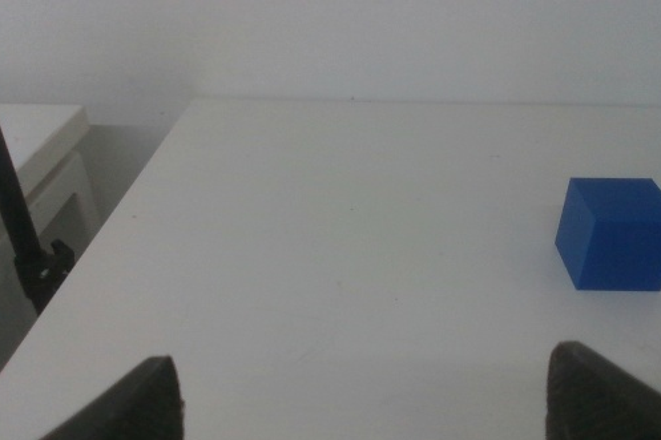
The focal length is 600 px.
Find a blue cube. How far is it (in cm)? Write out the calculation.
Pixel: (617, 233)
Endpoints: (620, 178), (620, 290)
Apparent size = 290 − 178 = 112 px
Physical size ≈ 6.8 cm
Distance from the camera = focal length × physical size ÷ apparent size = 600 × 6.8 ÷ 112 = 36.4 cm
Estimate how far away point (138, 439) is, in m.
0.097
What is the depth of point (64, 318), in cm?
34.2
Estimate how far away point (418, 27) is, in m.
0.577
